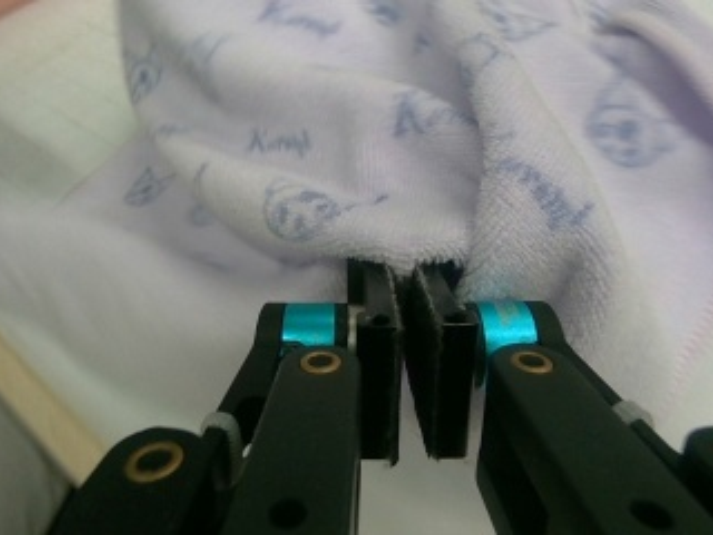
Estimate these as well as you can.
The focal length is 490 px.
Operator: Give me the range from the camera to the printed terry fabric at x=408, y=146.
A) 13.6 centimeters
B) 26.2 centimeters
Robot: A
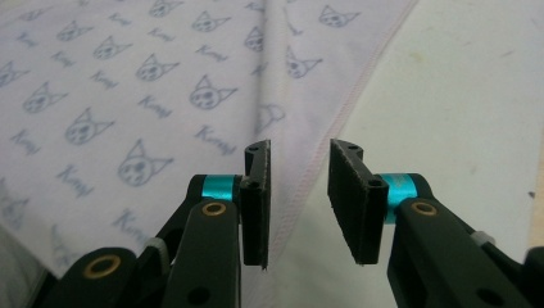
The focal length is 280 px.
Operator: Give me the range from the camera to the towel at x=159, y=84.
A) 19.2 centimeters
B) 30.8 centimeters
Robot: A
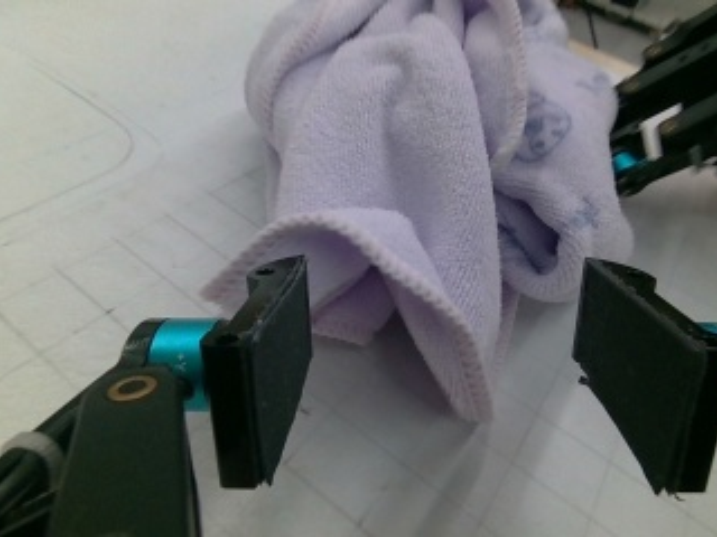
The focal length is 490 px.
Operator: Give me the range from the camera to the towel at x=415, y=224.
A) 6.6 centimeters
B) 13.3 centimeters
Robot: B
